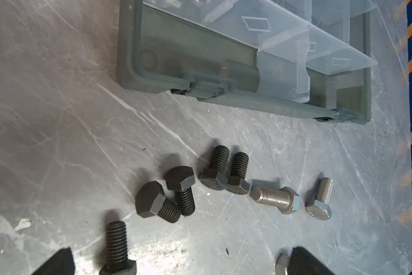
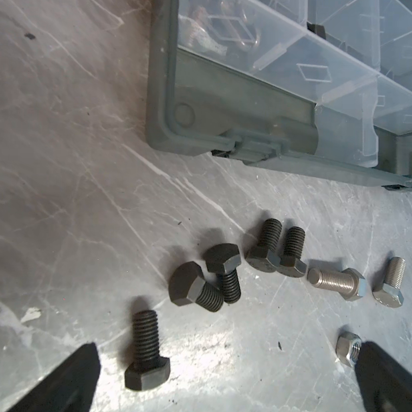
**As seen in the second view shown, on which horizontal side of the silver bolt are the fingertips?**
left

